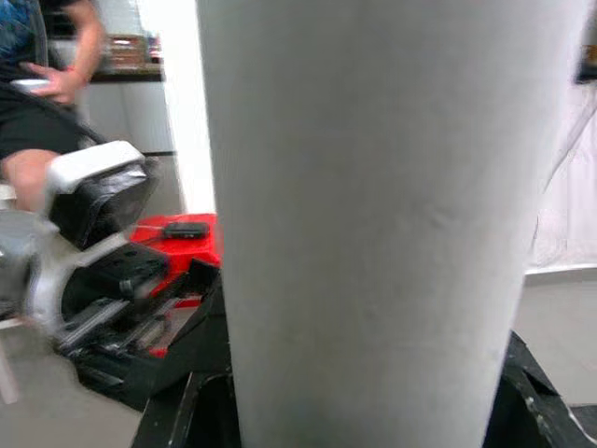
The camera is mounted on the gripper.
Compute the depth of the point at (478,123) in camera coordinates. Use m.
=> 0.055 metres
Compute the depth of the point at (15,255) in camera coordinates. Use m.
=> 0.185 metres
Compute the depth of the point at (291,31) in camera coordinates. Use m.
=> 0.051 metres
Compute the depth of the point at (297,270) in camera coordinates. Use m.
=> 0.062 metres
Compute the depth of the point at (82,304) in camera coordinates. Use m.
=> 0.192 metres
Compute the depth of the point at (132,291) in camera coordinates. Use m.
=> 0.194 metres
